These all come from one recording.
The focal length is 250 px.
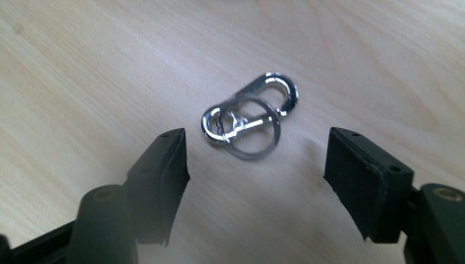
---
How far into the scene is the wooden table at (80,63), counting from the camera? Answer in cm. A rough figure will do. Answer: 13
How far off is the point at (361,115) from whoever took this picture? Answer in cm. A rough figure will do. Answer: 12
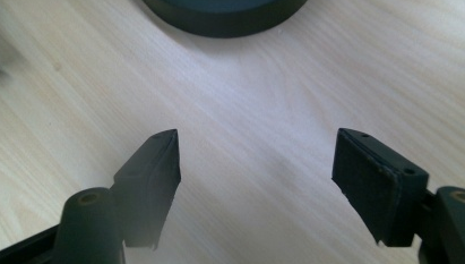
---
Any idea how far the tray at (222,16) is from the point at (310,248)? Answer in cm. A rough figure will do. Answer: 15
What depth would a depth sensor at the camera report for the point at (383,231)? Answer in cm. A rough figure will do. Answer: 7
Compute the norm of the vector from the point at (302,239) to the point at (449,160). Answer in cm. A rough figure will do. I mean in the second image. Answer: 11
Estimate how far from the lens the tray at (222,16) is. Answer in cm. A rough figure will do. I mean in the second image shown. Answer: 15
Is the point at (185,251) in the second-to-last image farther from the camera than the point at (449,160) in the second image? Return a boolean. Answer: false
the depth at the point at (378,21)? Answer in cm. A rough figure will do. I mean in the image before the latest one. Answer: 13
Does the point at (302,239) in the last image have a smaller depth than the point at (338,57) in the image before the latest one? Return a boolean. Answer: false
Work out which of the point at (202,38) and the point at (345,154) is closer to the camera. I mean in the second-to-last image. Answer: point at (345,154)
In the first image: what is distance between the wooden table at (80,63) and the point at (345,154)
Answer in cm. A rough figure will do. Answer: 14
